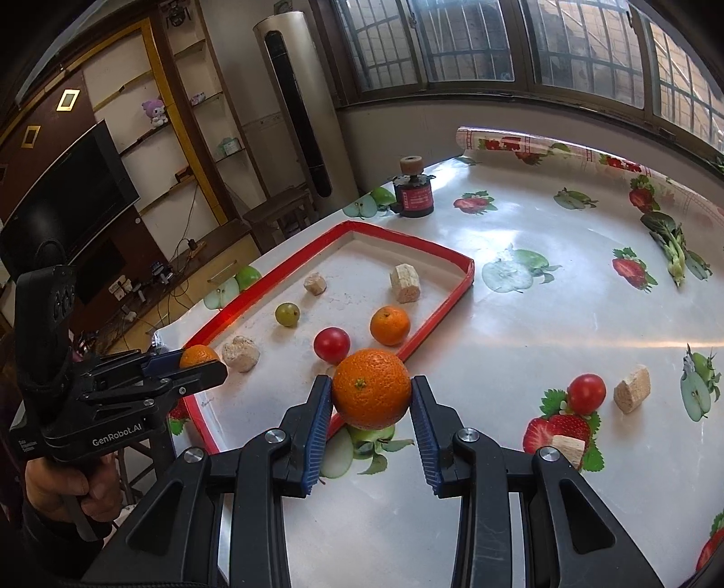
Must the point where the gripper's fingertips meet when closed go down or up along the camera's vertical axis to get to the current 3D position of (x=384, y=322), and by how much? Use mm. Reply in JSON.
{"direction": "up", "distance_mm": 27}

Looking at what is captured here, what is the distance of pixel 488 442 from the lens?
7.4cm

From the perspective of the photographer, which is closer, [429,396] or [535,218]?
[429,396]

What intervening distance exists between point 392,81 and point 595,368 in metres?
2.147

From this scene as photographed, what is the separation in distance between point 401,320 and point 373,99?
2.045 meters

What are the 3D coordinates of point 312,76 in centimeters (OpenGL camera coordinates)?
(-37.8, 156.5, -133.5)

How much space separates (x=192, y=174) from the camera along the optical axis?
151.4 centimetres

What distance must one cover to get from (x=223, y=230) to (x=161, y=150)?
32.38 inches

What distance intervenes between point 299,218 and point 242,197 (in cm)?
55.4

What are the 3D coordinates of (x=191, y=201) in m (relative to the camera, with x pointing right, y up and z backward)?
(-1.310, 0.810, -1.630)

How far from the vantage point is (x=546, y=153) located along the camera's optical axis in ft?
1.225

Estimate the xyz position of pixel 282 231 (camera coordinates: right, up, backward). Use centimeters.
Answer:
(-69.6, 63.8, -209.2)

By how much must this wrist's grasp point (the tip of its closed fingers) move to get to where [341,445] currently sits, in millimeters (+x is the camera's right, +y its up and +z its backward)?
(-23, -68, -70)

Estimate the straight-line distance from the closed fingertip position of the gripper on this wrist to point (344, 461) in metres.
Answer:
0.100

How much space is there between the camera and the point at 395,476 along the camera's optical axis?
0.570ft

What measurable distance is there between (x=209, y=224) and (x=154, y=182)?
57.6cm

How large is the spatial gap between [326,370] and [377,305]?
0.286 ft

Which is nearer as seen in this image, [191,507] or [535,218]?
[191,507]

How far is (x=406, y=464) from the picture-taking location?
0.587 ft

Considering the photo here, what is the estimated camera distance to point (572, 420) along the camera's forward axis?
0.529 ft

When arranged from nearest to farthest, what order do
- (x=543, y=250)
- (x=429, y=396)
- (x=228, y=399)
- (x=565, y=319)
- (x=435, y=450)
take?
(x=435, y=450) < (x=429, y=396) < (x=565, y=319) < (x=228, y=399) < (x=543, y=250)

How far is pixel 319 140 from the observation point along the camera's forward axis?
164.8 centimetres

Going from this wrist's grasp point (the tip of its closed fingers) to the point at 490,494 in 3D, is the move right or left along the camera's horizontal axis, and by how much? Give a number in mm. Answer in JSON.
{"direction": "right", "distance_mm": 29}

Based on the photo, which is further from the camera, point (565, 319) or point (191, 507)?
point (565, 319)

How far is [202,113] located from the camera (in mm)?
1315

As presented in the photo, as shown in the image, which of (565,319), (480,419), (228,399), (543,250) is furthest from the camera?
(543,250)

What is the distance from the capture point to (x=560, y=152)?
0.357 meters
